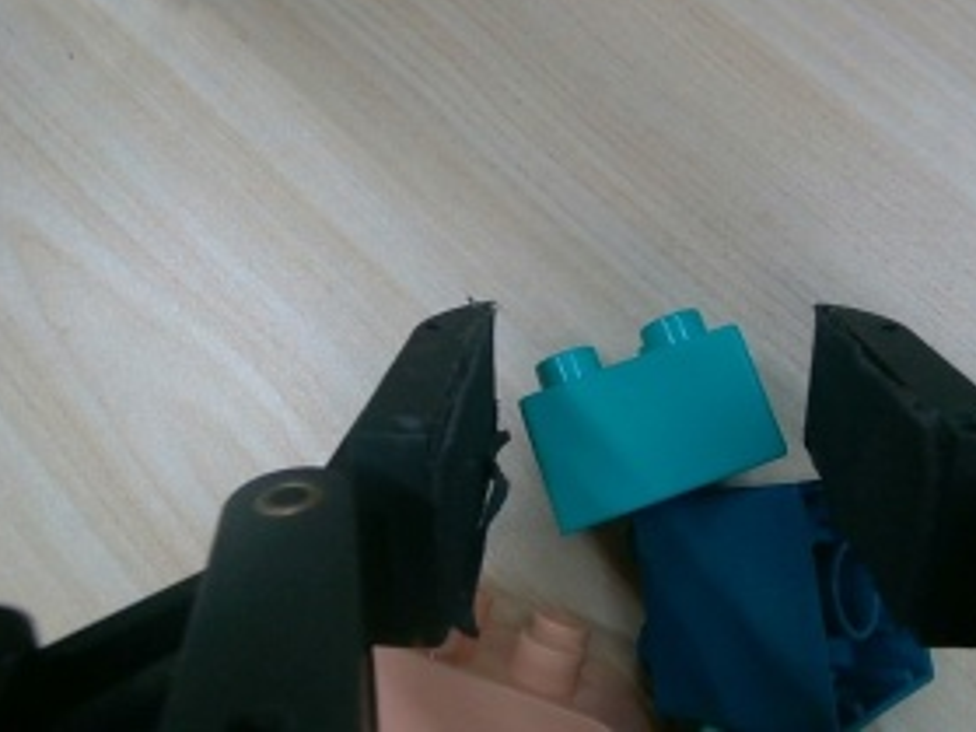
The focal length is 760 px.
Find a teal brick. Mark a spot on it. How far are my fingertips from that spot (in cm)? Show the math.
Where the fingertips would meet: at (650, 355), depth ≈ 11.2 cm
Teal brick: at (652, 418), depth ≈ 10.1 cm
Forward = object depth - fingertip depth = 10.1 - 11.2 = -1.1 cm
Right of the fingertips ≈ -0.1 cm
Down from the fingertips ≈ 0.8 cm
Distance = √(forward² + right² + down²) = √((-1.1)² + (-0.1)² + 0.8²) = 1.4 cm
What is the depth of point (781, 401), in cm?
13.1
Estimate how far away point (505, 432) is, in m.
0.13
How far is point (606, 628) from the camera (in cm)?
12.5
